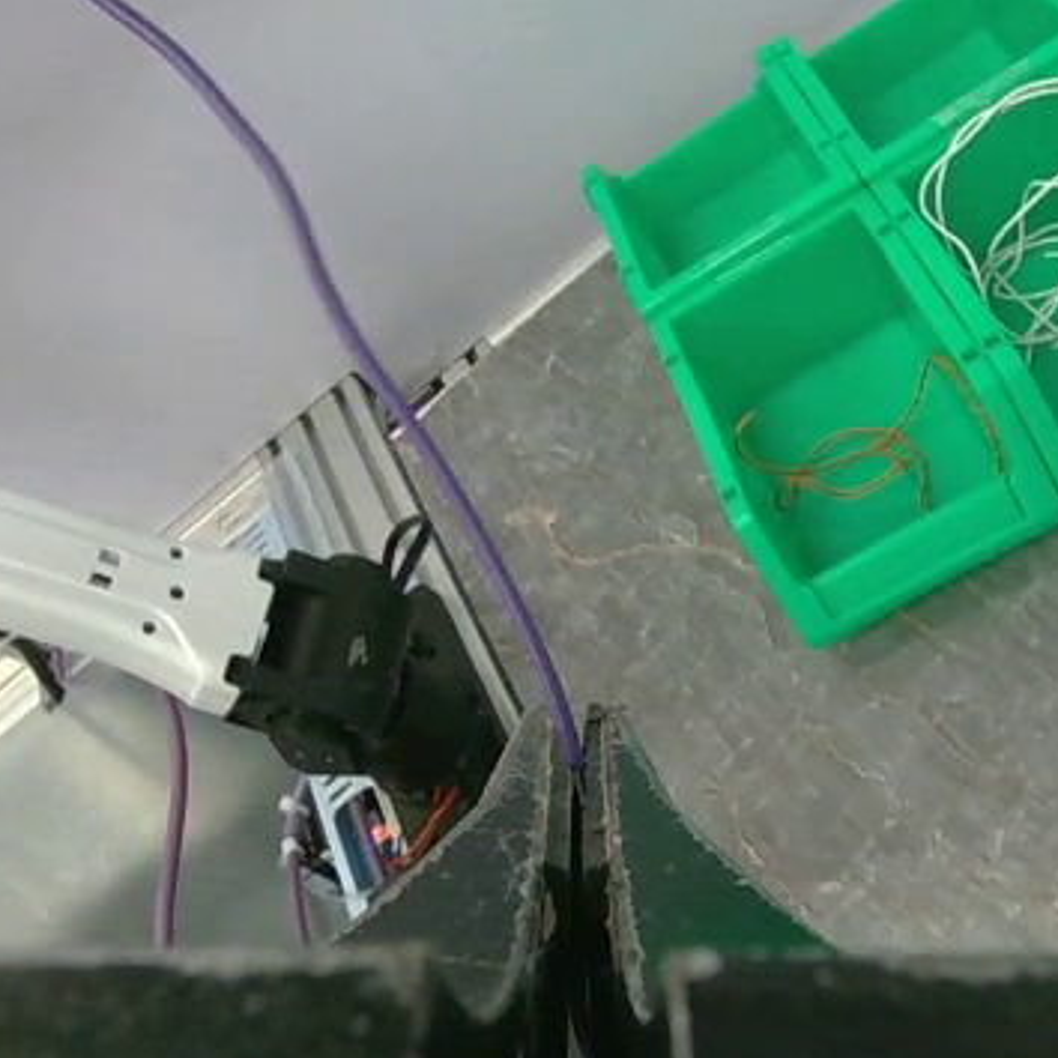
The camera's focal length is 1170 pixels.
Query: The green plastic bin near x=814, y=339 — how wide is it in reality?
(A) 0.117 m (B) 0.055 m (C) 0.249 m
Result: (A) 0.117 m
